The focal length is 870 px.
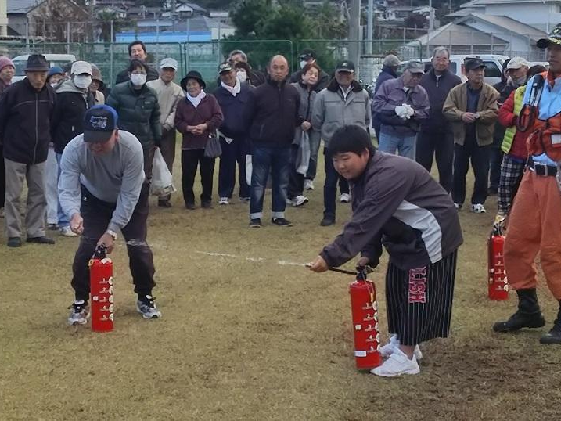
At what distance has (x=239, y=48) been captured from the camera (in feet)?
76.0

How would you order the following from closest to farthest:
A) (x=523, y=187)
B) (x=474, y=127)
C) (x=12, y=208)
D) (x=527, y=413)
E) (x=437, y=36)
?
1. (x=527, y=413)
2. (x=523, y=187)
3. (x=12, y=208)
4. (x=474, y=127)
5. (x=437, y=36)

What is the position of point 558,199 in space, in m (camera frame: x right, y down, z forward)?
(1.87, -0.07, 5.90)

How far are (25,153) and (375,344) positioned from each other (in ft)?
16.9

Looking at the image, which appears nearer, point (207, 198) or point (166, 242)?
point (166, 242)

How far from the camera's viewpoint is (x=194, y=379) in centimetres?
542

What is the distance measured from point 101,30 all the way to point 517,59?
45386 millimetres

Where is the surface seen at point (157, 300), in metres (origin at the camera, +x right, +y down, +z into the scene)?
(-1.03, 0.75, 7.28)

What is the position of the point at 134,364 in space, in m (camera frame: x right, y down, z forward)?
(-0.95, 1.00, 5.67)

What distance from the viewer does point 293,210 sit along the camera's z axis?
11.7m

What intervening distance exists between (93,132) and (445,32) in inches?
1906

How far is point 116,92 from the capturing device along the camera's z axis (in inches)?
416

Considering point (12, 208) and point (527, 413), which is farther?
point (12, 208)

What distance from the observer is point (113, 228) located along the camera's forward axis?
6.28 m

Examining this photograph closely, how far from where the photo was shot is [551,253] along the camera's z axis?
5.98 meters

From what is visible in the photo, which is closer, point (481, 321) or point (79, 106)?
point (481, 321)

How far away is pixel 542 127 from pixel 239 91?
21.1 feet

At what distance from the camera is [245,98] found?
39.0ft

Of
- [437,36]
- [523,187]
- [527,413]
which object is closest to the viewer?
[527,413]

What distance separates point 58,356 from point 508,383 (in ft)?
9.62

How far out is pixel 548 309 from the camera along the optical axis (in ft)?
23.2

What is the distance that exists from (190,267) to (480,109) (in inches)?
189

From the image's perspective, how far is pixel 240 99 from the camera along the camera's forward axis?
11.9m
